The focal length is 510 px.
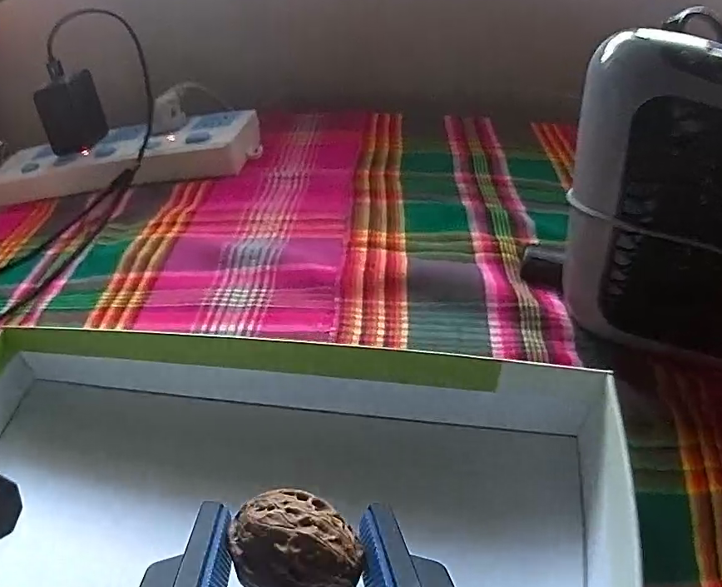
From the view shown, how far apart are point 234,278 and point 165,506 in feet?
0.416

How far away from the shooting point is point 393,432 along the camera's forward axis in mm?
174

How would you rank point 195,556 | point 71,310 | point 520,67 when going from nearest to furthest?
point 195,556, point 71,310, point 520,67

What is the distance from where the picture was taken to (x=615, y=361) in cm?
20.0

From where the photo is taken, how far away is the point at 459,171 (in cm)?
34.1

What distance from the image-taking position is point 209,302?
0.777 ft

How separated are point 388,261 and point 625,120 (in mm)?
136

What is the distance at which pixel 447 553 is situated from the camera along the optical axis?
5.49 inches

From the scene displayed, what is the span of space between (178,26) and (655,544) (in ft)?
1.738

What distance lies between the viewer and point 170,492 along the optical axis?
0.515 ft

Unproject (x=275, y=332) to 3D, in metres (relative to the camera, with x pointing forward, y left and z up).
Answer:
(0.220, 0.037, -0.017)

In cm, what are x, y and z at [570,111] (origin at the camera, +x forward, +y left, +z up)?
(45.6, -20.8, 18.5)

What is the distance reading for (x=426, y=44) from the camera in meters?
0.437

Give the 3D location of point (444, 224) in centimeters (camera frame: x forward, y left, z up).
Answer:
(28.6, -4.7, 4.0)

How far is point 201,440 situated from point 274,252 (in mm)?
121

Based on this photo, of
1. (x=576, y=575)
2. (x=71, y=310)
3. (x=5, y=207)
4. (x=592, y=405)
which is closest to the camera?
(x=576, y=575)

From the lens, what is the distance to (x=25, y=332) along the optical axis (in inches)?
7.10

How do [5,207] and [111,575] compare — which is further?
[5,207]

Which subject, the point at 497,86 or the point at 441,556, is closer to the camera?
the point at 441,556

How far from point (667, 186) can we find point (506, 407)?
0.322 ft

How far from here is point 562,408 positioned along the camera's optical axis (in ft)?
0.529

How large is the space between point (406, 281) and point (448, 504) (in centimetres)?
11.3

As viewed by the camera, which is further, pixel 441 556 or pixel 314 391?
pixel 314 391
